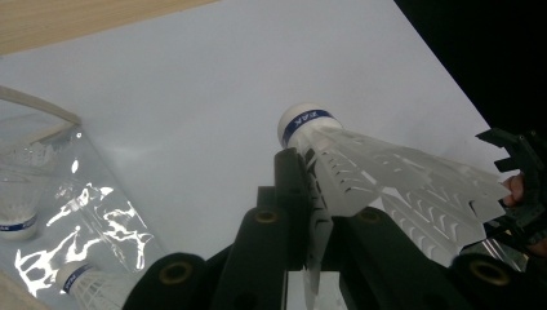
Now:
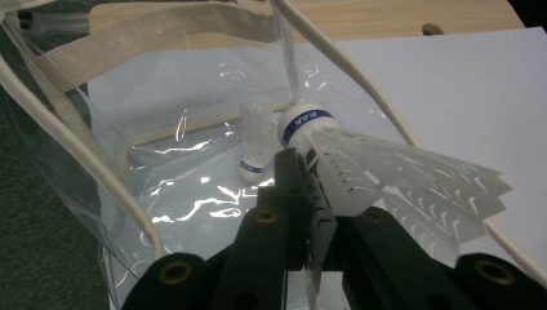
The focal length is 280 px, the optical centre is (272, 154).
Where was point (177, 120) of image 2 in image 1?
out of view
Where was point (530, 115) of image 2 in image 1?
[363, 58]
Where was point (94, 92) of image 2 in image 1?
out of view
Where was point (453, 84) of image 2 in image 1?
[280, 44]
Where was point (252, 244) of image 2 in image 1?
on the gripper
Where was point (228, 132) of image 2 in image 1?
out of view
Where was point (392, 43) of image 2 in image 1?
[202, 12]
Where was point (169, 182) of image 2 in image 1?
out of view
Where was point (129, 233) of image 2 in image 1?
out of view
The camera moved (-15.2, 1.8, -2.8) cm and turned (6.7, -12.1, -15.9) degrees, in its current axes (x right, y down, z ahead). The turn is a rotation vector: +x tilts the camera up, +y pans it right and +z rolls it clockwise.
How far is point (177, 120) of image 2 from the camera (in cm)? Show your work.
In image 1: out of view, so can't triangulate
Estimated depth ≈ 31.3 cm
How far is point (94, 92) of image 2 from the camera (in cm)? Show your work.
In image 1: out of view, so can't triangulate
Estimated depth ≈ 30.4 cm
